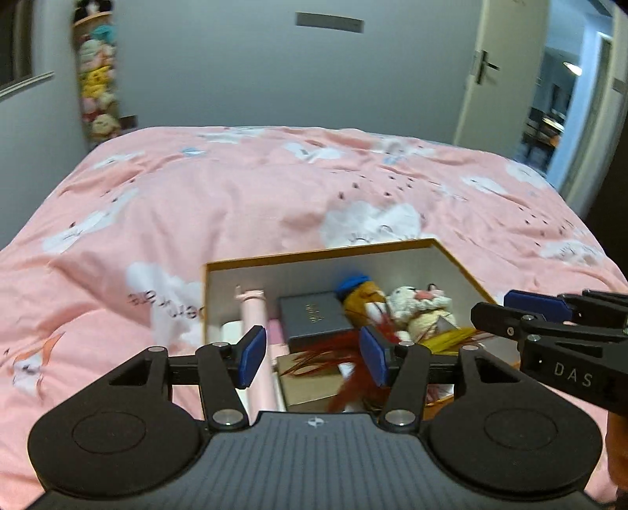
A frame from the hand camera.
**Is the spot at pixel <255, 20> set back farther from the camera than the spot at pixel <236, 354>? Yes or no?**
Yes.

**what depth is the spot at pixel <218, 240> at
(Unit: mm)**
413

**Work out whether the spot at pixel <444, 320> or the spot at pixel <371, 73> is the more distant one.**
spot at pixel <371, 73>

**please estimate depth for the spot at pixel <216, 104>
(Unit: mm)**
1622

